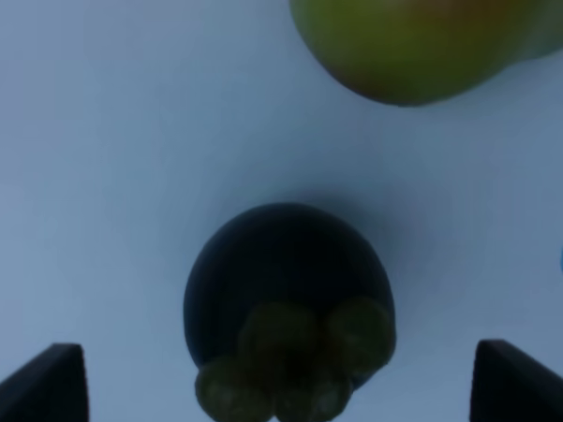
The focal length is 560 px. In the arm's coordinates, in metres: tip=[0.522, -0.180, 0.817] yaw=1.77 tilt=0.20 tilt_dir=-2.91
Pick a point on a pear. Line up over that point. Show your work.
Pear: pixel (401, 51)
Spot straight below the gripper: (280, 324)
Gap right in the picture ≈ 0.028 m
Gap up in the picture ≈ 0.068 m
Picture right, in the arm's axes = (cos(yaw), sin(yaw)) = (cos(1.77), sin(1.77)) = (-0.198, 0.980)
Picture up, in the arm's axes = (-sin(yaw), cos(yaw)) = (-0.980, -0.198)
Move = gap right × picture right + gap up × picture up = 0.028 × (-0.198, 0.980) + 0.068 × (-0.980, -0.198) = (-0.072, 0.014) m
Goal = tip + move = (0.522, -0.180) + (-0.072, 0.014) = (0.450, -0.166) m
Distance to move = √((-0.072)² + 0.014²) = 0.073 m
Lined up to begin with (within 0.02 m)? 0.073 ≥ 0.02, so no
